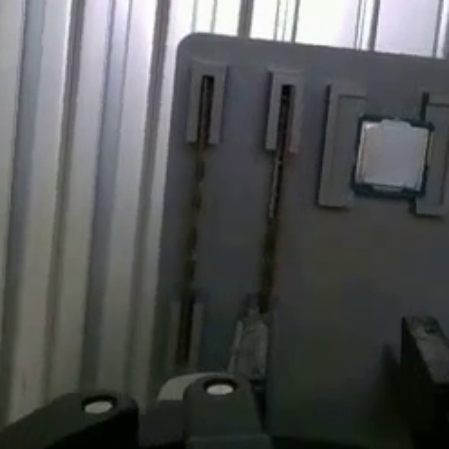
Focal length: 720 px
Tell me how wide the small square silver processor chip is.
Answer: about 3.4 cm
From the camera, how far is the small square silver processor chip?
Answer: about 33.6 cm
